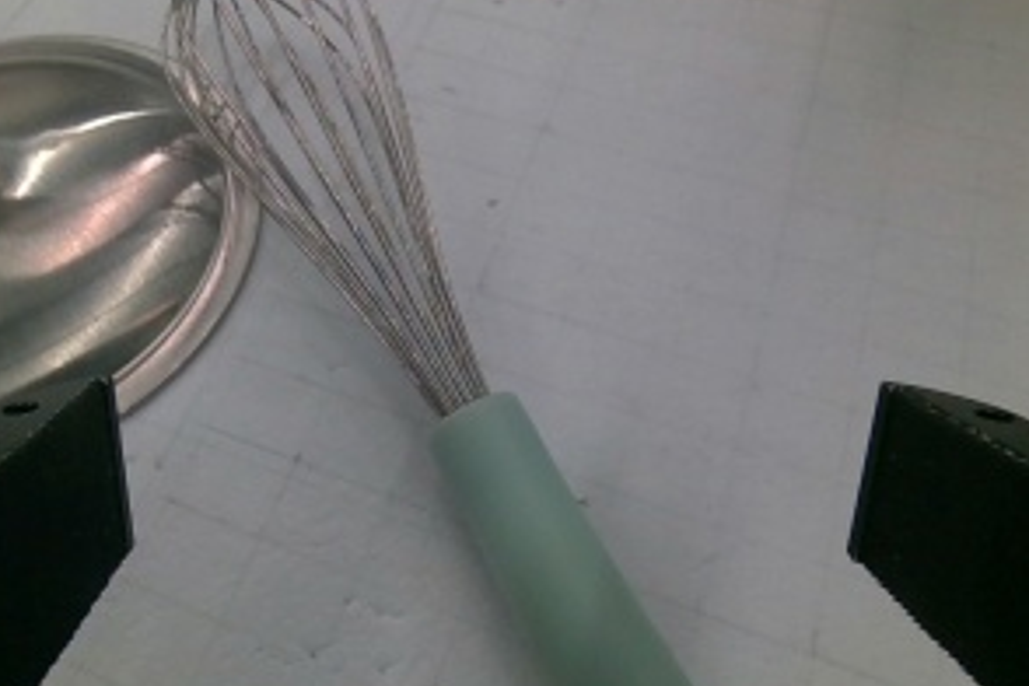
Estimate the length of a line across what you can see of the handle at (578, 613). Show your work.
Real span ≈ 2.2 cm
Opposite edges: (526, 646), (625, 585)
Span in the image = √((625 - 526)² + (646 - 585)²) = 116 px
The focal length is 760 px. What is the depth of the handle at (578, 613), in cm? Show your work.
Distance from the camera = focal length × real span / span in the image = 760 × 2.2 / 116 = 14.4 cm
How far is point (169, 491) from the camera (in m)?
0.178
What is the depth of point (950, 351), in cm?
18.7
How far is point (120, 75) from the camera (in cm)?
23.1
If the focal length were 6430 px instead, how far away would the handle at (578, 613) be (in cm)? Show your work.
Distance from the camera = focal length × real span / span in the image = 6430 × 2.2 / 116 = 121.9 cm
